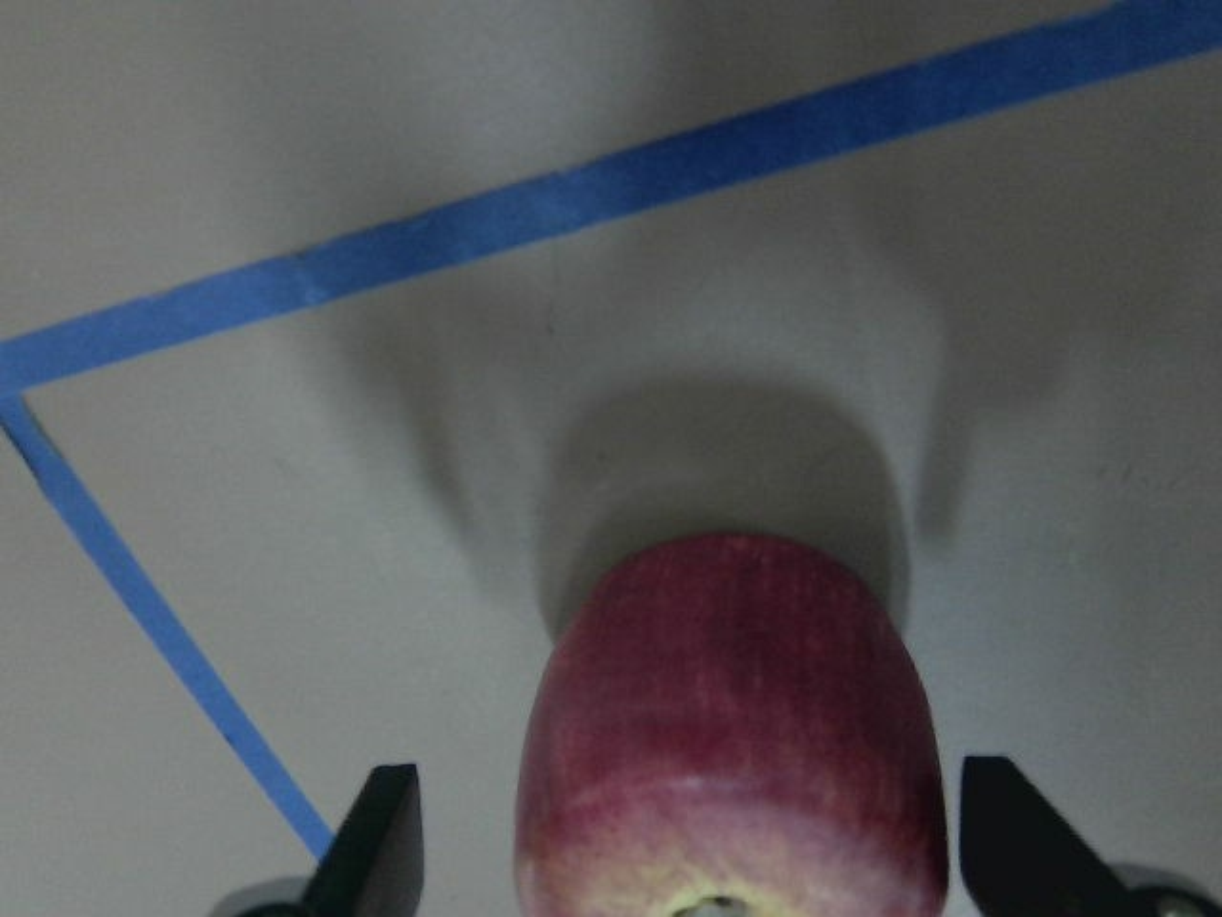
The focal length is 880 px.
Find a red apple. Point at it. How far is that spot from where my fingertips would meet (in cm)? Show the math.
Where the fingertips would meet: pixel (684, 779), depth ≈ 16.0 cm
Red apple: pixel (732, 755), depth ≈ 12.7 cm
Ahead = object depth - fingertip depth = 12.7 - 16.0 = -3.3 cm
Right of the fingertips ≈ 0.4 cm
Down from the fingertips ≈ -1.6 cm
Distance = √(ahead² + right² + down²) = √((-3.3)² + 0.4² + (-1.6)²) = 3.7 cm
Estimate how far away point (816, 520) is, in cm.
15.7
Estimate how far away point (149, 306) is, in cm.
14.6
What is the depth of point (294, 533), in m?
0.167
